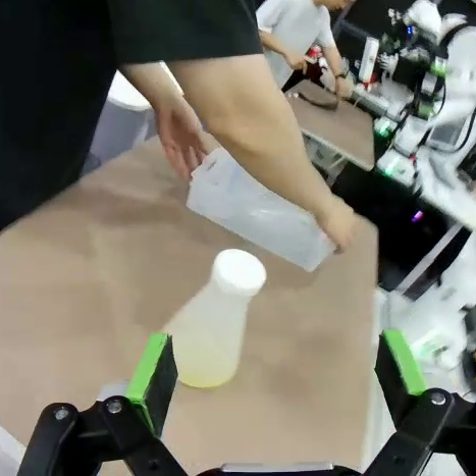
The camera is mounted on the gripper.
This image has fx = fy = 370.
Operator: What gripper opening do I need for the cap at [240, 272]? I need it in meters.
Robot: 0.052 m
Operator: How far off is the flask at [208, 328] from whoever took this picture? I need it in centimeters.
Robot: 37.6 cm
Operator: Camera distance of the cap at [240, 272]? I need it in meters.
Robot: 0.350 m
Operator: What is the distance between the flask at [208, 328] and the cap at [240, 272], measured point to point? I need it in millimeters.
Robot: 77 mm
